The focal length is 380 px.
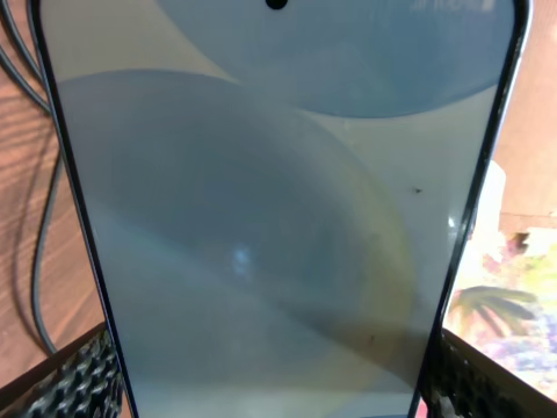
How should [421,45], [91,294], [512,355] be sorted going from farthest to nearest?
[512,355]
[91,294]
[421,45]

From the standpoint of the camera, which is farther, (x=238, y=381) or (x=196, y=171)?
(x=238, y=381)

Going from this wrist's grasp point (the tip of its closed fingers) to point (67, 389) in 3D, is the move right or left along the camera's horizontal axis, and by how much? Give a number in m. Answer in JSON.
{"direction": "left", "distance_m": 0.038}

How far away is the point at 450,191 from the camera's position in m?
0.07

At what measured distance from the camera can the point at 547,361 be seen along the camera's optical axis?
1.11m

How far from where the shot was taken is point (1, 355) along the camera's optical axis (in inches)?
8.81

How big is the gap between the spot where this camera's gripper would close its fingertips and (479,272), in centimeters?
105.8

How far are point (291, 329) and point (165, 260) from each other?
32 mm

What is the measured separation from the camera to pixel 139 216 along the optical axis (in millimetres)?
73

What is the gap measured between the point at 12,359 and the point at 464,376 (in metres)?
0.26

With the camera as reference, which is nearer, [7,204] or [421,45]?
[421,45]

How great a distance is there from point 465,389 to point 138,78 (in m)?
0.08

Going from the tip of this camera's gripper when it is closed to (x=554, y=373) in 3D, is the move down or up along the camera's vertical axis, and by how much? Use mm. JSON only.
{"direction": "down", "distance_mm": 466}

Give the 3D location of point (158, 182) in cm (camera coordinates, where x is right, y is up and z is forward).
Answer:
(-2.2, 0.5, 7.0)

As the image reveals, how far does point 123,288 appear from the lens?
0.264ft

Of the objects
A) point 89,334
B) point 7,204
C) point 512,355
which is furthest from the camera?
point 512,355

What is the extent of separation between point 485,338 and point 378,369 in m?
1.23

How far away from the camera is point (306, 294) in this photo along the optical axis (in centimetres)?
8.0

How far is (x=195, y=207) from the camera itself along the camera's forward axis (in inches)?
2.84

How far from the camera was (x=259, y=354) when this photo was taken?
0.290 ft

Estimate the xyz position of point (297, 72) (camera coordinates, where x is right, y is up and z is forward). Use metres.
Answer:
(0.003, 0.022, 0.061)

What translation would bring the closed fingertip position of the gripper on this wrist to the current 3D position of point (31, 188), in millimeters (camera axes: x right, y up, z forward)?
(-155, 47, 141)

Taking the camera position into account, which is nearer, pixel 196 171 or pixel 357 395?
pixel 196 171

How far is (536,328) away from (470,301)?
0.687 feet

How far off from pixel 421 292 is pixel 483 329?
1212 millimetres

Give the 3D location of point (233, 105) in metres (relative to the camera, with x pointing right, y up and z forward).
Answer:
(-0.008, 0.018, 0.064)

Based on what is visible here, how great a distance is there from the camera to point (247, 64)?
0.199 ft
